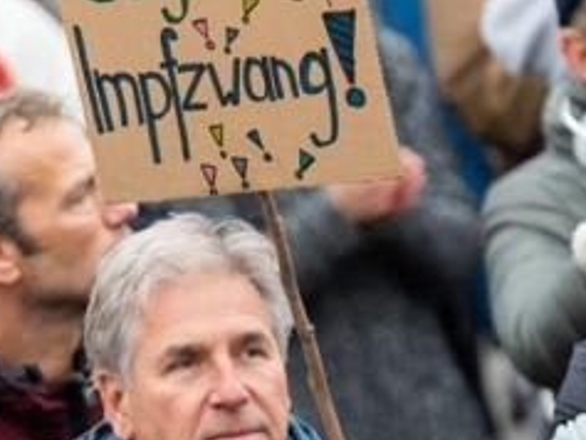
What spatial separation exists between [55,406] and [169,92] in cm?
183

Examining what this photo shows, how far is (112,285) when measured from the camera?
41.7 ft

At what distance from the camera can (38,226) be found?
564 inches

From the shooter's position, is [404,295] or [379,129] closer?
[379,129]

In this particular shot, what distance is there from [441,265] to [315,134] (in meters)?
4.42

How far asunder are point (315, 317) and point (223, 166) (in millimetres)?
4144

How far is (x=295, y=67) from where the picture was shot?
1230 cm

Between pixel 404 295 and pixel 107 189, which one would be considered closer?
pixel 107 189

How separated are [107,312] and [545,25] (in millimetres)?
5132

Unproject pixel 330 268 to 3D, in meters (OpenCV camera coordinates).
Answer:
(0.08, 0.10, 16.39)

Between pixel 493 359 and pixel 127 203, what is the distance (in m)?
10.8

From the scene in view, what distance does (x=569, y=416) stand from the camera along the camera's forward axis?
12.8 m

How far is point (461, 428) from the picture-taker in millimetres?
16966

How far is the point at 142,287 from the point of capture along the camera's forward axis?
12.6 meters

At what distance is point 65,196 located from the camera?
14.4 m

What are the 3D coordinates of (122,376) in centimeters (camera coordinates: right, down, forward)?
(-28, 26, 1267)

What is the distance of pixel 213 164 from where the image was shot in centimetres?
1242

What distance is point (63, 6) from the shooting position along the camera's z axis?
40.9 feet

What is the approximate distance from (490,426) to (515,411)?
377 centimetres

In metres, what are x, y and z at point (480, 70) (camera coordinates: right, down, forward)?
(0.45, -0.36, 18.57)

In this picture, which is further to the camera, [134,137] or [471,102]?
[471,102]
